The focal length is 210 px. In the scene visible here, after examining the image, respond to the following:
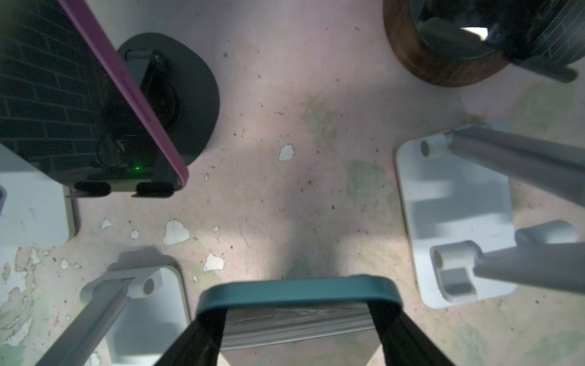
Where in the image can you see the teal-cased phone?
[297,293]

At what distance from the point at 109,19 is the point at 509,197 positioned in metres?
0.295

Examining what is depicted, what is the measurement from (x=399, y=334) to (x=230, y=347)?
6.9 centimetres

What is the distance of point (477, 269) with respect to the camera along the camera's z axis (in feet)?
0.340

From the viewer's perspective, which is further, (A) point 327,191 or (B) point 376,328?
(A) point 327,191

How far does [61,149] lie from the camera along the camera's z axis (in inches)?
3.70

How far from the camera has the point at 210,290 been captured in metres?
0.062

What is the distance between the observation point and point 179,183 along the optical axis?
0.112 metres

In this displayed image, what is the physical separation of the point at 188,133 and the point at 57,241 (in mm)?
125

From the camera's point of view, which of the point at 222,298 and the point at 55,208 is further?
the point at 55,208

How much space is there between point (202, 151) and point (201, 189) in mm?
26

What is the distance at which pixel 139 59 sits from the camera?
0.133 m

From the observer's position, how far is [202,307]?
0.060 m

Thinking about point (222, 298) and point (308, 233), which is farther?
point (308, 233)

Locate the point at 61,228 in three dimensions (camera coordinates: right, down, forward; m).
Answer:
(-0.168, 0.031, 0.154)

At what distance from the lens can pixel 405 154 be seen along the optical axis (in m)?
0.137

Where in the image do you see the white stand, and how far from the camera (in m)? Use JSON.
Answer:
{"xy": [456, 203], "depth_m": 0.140}

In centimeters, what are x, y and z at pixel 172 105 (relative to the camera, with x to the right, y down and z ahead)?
(-8.1, -4.9, 14.4)

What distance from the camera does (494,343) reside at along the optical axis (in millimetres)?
145
